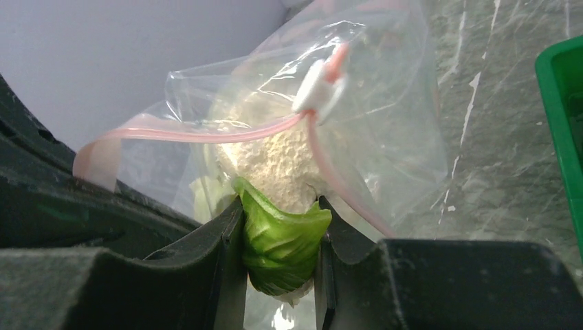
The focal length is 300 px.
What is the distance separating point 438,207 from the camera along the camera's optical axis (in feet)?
1.102

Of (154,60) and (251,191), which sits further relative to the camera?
(154,60)

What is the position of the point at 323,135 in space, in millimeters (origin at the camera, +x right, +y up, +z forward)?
(12, 13, 134)

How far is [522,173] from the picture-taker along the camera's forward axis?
0.968ft

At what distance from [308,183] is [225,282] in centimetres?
5.2

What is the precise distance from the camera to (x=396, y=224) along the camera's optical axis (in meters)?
0.361

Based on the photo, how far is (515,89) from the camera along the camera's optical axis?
0.330 metres

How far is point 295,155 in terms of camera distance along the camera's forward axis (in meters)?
0.123

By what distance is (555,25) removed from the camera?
328mm

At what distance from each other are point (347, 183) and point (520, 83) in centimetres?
30.6

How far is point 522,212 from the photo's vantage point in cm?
28.3

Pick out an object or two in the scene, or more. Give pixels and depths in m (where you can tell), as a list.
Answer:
- white slider (318,86)
- white-and-green vegetable (278,168): 0.122 m

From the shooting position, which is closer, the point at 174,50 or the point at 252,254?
the point at 252,254

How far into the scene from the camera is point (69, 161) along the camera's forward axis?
0.119 m

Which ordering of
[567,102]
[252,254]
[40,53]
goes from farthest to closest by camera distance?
[40,53] > [567,102] > [252,254]

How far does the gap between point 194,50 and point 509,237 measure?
25.56 inches

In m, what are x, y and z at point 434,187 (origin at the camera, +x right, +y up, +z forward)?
(0.157, -0.027, 0.338)

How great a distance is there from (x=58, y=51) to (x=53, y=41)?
1.6 centimetres
